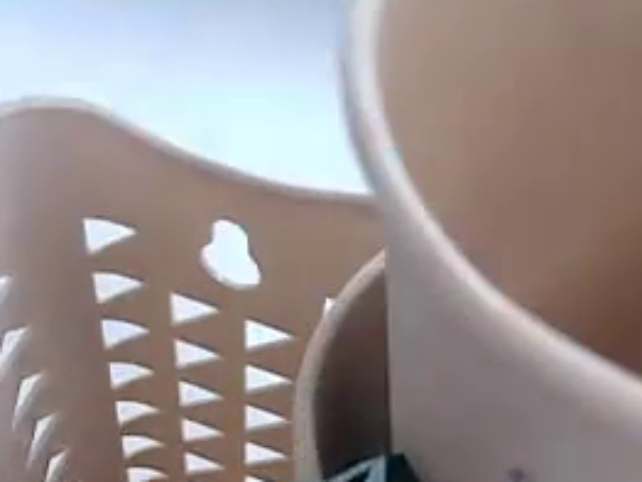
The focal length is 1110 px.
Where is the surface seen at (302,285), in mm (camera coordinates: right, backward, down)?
(-4, -226, 9)

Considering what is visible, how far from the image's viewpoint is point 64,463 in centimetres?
27.0

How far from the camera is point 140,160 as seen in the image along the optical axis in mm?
213

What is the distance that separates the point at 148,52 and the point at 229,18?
37 mm

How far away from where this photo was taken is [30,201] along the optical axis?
0.715ft

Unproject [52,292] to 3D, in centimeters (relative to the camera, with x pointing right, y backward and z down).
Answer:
(-5.4, -23.5, 1.1)

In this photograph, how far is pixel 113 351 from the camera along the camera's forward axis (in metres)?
0.26

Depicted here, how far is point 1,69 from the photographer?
0.43 m

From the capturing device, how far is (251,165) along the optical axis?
1.333ft

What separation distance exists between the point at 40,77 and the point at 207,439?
0.20 m

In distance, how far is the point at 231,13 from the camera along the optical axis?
0.46m

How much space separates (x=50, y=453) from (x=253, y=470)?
48 mm

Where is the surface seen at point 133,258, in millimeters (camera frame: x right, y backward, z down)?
(-38, -234, 4)

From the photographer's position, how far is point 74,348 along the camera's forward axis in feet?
0.82

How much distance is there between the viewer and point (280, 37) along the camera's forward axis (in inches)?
17.68
